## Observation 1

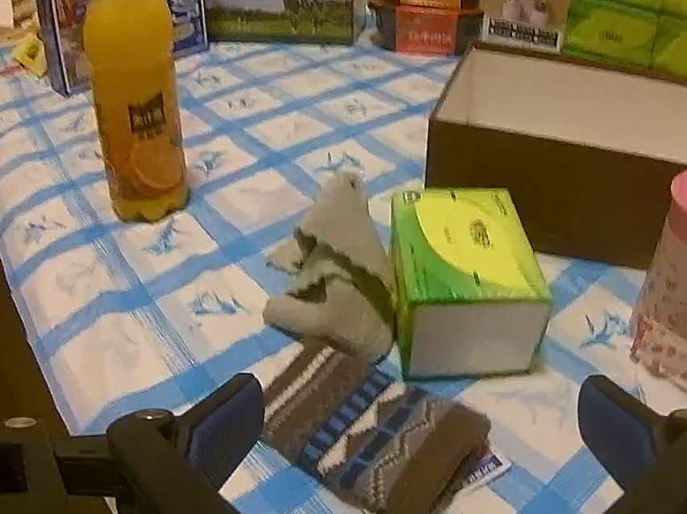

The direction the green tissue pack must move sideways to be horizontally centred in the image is left.
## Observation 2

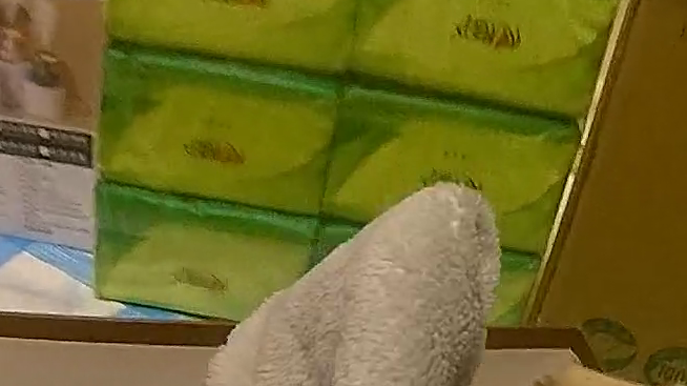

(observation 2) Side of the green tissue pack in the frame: left.
